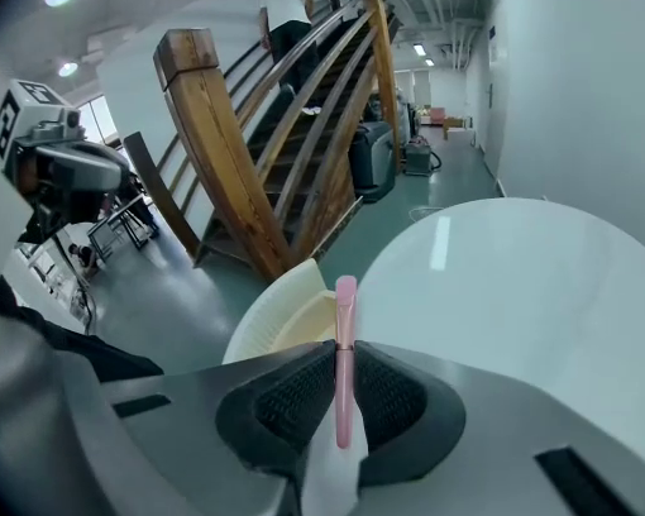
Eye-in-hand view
the spot at [234, 130] observed depth: 0.540m.
range the spot at [447, 245] to the spot at [234, 130]: 0.695m.
camera depth of the spot at [329, 233]: 1.443m.
the spot at [487, 281] range from camera: 0.146m.
the spot at [196, 242] range from camera: 1.774m.
straight-line distance the spot at [295, 253] to the spot at [196, 242]: 1.256m.
the spot at [396, 251] depth value: 0.211m.
